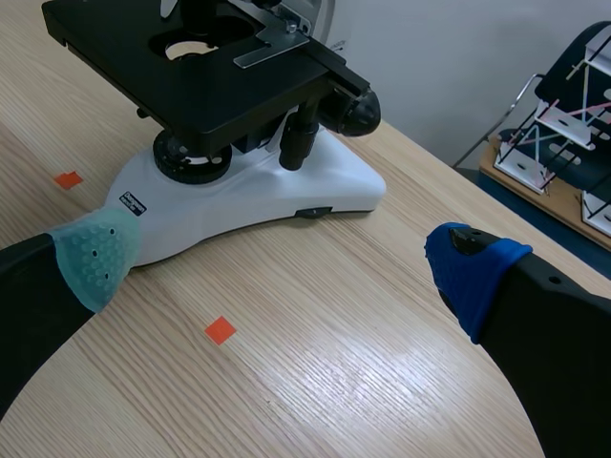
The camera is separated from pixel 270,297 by 351 millimeters.
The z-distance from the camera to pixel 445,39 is 1213 millimeters.
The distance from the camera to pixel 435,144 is 1528 millimeters.
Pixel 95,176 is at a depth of 374 millimeters.
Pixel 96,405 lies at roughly 266 millimeters from the camera.
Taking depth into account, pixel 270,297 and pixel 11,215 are 243 millimeters apart.
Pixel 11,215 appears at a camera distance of 329 millimeters.
